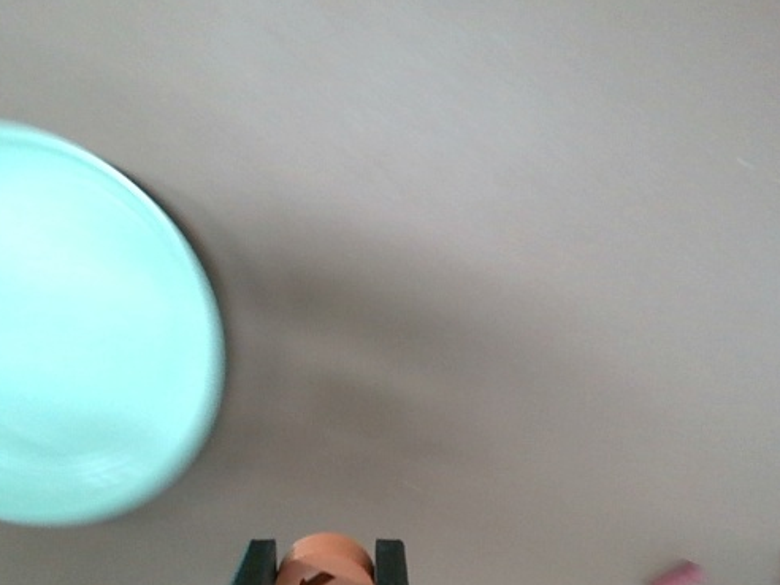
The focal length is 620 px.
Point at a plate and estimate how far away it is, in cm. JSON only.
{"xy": [37, 352], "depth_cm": 31.5}
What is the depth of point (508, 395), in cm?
32.7
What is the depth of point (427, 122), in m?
0.290
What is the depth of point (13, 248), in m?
0.301
